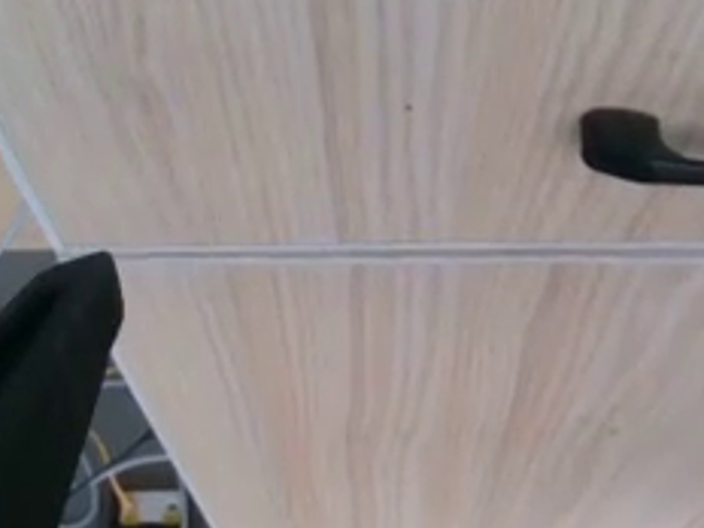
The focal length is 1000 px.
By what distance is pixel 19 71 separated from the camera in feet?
0.870

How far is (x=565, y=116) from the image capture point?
0.277m

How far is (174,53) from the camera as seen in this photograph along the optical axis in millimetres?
258

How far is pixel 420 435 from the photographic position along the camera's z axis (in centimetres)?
48.2

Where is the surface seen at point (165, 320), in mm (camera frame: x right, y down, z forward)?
(-66, 21, 381)

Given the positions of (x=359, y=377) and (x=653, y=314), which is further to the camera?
(x=359, y=377)

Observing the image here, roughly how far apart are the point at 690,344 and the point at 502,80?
18.3 centimetres

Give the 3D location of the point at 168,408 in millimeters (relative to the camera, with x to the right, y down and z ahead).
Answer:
(-78, 64, 454)

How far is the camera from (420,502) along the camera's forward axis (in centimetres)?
57.7

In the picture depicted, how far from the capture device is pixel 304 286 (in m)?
0.358

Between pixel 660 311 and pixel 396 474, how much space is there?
20.5cm

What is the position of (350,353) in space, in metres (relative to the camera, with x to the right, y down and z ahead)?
(0.001, 0.036, 0.403)

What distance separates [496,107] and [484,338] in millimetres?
138

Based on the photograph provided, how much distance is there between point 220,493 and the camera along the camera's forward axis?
0.555m

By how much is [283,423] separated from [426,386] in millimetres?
75

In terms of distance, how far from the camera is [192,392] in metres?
0.437

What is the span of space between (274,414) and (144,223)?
0.159 metres

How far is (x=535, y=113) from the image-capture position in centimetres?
27.6

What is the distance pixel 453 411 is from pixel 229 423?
10.2cm
